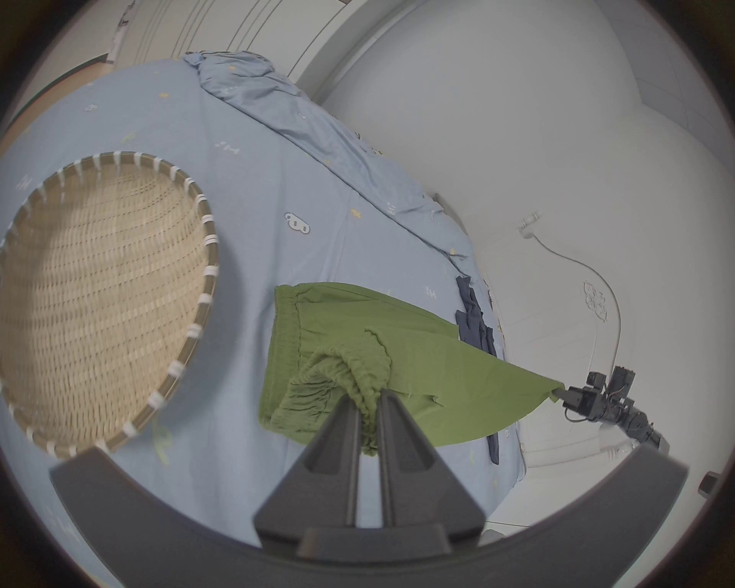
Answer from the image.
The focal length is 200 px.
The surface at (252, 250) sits 25 cm from the camera.
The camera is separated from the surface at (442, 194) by 152 cm.
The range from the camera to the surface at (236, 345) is 19 cm.
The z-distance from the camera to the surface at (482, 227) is 142 cm.
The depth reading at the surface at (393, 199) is 61 cm.
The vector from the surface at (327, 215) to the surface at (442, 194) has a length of 151 cm.
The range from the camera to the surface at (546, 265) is 88 cm.
